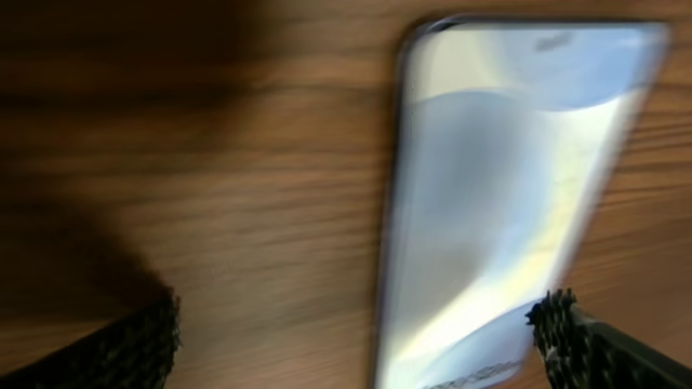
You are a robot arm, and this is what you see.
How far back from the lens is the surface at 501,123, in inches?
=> 4.1 inches.
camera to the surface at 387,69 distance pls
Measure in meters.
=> 0.085 meters.
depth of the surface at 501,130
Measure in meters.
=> 0.105 meters.
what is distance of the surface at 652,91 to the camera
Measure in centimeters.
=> 12.1 centimeters.
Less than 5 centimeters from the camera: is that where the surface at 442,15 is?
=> No.
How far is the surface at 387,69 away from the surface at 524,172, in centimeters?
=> 6.4 centimeters.
